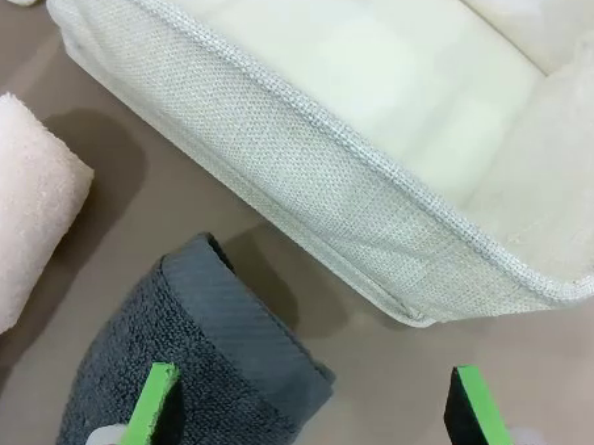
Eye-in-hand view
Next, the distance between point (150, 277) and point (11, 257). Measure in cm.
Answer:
They're about 6.6 centimetres apart.
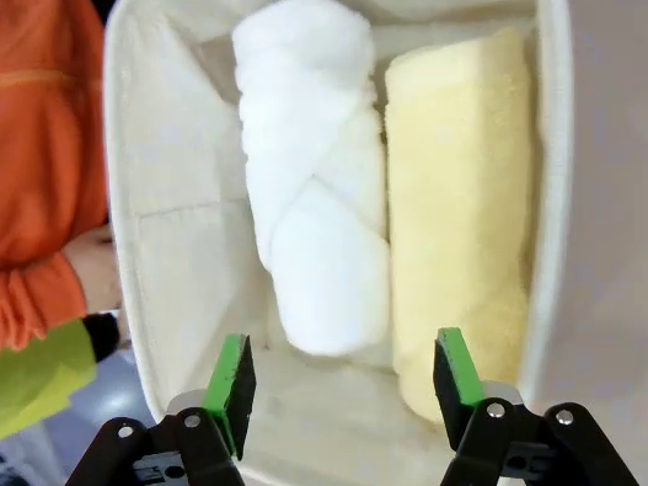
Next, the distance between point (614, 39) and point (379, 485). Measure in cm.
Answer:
They're about 30.0 centimetres apart.
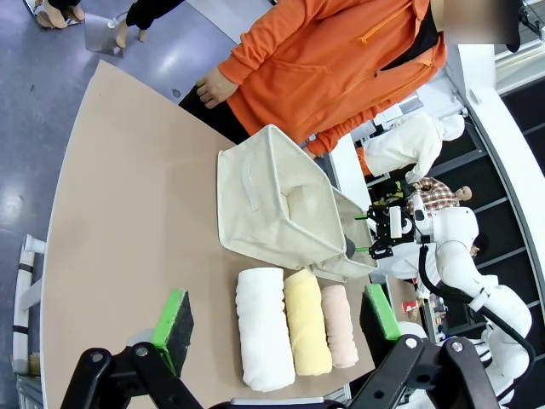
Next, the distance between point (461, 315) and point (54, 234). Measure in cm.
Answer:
They're about 483.9 centimetres apart.
